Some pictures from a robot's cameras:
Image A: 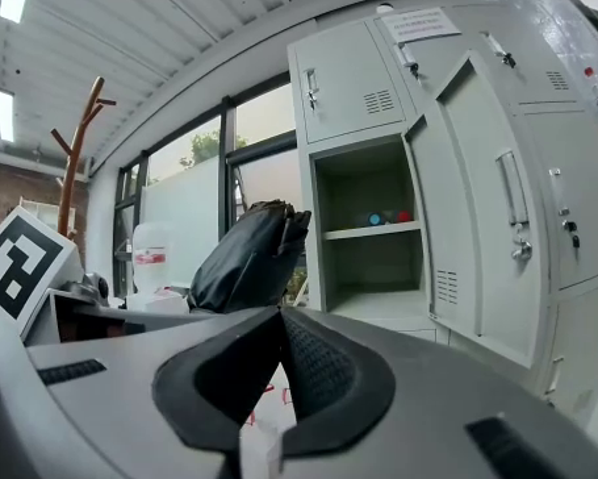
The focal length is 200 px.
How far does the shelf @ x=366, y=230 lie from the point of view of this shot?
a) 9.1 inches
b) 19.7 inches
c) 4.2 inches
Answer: b
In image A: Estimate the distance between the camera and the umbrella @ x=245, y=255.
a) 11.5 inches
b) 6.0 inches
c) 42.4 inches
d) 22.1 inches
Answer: b
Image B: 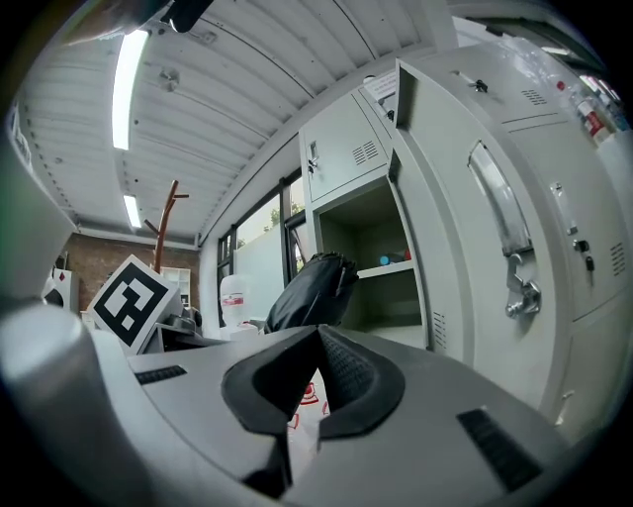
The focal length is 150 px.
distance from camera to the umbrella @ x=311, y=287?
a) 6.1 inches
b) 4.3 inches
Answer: a
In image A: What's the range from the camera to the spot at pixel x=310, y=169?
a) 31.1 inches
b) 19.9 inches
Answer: b
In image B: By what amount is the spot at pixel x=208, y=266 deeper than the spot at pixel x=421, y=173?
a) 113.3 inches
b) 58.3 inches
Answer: a
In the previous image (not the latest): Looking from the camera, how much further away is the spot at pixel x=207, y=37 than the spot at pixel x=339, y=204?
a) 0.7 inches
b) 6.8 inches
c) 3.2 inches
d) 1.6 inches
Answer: b
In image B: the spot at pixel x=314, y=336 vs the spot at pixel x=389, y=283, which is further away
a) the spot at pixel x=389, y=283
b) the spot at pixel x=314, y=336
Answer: a
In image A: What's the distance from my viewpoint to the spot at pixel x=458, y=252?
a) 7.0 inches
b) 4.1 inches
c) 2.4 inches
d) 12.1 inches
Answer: d
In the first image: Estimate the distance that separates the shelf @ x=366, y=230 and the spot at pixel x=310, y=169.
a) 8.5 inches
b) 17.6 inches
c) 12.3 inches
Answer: a
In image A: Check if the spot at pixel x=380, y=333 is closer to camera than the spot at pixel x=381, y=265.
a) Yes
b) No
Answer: a
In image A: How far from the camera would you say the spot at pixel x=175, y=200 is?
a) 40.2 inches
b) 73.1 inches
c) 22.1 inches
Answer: b
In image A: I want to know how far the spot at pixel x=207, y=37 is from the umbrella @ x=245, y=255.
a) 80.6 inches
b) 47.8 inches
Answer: a
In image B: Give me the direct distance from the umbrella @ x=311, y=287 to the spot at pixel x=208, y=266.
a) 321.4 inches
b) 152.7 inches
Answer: b
